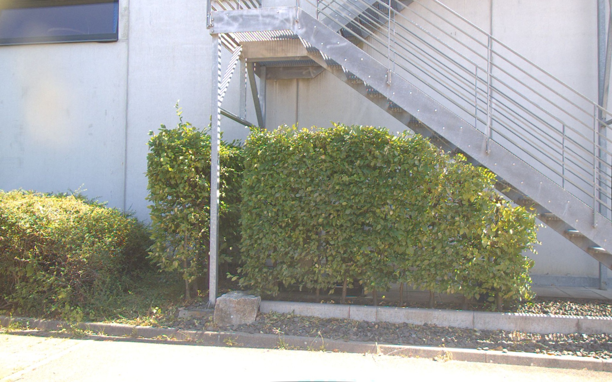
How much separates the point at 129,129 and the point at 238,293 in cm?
403

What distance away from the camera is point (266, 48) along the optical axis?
682 centimetres

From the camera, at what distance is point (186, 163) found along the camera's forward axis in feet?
19.1

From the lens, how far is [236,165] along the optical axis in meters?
6.73

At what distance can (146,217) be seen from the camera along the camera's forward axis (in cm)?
837

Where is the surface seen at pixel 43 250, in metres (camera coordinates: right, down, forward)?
(-3.03, 0.68, 5.83)

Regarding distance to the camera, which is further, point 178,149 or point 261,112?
point 261,112

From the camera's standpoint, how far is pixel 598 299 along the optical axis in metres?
5.93

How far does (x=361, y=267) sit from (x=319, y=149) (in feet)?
4.32

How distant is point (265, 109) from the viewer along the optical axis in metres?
7.91

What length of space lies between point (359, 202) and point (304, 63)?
3.21 metres

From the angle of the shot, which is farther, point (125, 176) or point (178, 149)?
point (125, 176)

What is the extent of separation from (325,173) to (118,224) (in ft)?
9.12

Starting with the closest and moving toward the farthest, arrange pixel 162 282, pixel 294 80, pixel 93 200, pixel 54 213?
pixel 54 213
pixel 162 282
pixel 93 200
pixel 294 80

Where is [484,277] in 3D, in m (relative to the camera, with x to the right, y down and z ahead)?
(1.82, 0.89, 5.38)

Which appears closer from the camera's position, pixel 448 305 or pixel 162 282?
pixel 448 305

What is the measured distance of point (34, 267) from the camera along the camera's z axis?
5.87 m

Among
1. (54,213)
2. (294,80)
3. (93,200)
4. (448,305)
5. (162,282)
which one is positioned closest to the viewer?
(448,305)

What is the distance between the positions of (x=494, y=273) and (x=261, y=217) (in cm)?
250

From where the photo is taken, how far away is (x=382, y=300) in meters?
5.79

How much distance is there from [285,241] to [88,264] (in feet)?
7.77

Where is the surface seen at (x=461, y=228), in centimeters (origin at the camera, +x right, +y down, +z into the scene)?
(154, 40, 529)

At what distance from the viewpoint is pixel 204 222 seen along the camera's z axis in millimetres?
6227
